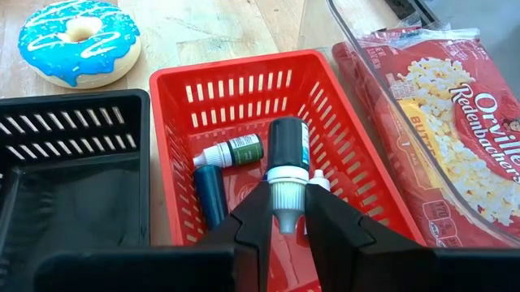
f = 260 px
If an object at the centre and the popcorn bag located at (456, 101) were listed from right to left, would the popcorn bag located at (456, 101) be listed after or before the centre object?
before
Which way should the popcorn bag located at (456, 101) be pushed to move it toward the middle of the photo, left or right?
left
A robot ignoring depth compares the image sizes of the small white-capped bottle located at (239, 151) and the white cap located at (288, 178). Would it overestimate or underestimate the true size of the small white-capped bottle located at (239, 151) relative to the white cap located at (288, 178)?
underestimate
